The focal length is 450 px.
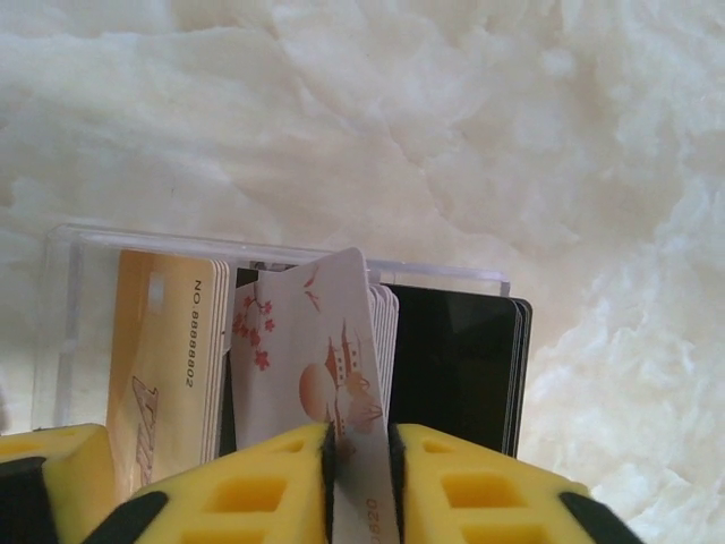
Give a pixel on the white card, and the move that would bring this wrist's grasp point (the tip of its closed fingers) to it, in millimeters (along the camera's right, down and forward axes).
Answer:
(323, 340), offset (-9, -22, 0)

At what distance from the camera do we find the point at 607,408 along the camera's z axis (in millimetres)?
210

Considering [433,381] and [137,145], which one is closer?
[433,381]

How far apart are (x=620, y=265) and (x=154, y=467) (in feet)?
0.674

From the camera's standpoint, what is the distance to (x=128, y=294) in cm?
13.0

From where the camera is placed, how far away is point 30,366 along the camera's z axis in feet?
0.436

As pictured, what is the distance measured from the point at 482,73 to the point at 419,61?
28mm

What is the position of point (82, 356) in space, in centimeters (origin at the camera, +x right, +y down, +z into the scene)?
(-8.7, 2.5, 13.7)

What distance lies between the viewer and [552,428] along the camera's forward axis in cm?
20.0

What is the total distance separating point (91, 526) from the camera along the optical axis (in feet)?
0.280

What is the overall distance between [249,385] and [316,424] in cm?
2.5

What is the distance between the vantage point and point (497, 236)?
185mm

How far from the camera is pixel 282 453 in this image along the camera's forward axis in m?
0.076

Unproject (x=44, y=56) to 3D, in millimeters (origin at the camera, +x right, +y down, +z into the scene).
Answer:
(-94, -65, 130)

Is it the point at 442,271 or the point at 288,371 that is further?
the point at 442,271

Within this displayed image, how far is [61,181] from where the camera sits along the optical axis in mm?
133

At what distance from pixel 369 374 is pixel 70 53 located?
13.1 centimetres

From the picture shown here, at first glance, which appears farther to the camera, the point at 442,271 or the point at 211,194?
the point at 442,271
